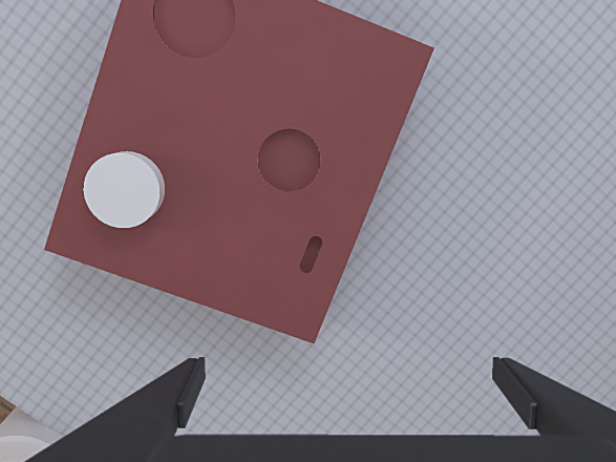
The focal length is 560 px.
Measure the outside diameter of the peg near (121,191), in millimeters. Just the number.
48
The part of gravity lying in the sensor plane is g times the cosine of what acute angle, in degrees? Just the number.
78
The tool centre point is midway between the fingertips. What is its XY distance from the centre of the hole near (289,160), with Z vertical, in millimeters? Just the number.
39
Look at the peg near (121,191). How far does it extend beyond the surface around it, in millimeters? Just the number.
16
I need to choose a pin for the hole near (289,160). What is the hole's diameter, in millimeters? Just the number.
42
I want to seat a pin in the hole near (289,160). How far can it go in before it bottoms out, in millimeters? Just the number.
5
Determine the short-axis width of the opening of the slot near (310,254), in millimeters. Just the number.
9
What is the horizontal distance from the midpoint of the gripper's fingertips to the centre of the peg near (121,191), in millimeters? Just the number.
120
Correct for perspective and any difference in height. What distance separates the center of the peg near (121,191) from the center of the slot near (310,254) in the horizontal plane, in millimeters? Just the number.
130
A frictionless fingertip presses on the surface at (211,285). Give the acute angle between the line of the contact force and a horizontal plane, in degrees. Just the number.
90
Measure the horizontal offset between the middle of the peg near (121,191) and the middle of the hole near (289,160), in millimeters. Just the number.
108
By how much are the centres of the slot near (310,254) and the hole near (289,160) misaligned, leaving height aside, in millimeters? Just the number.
66
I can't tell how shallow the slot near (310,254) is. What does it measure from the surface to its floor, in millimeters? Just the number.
7
